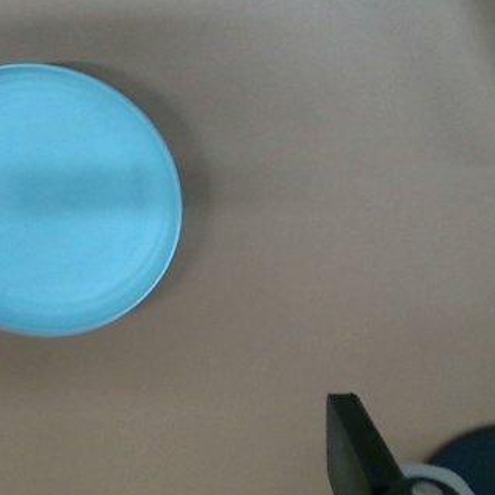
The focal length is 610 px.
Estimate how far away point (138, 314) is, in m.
0.468
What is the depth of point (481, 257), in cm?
44.4
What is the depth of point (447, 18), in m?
0.393
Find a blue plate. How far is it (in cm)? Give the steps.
Position in the image: (36, 198)
Endpoints: (36, 65), (36, 334)
Apparent size = 334 - 65 = 269 px
Physical size ≈ 20.0 cm
Depth = focal length * physical size / apparent size = 610 * 20.0 / 269 = 45.4 cm
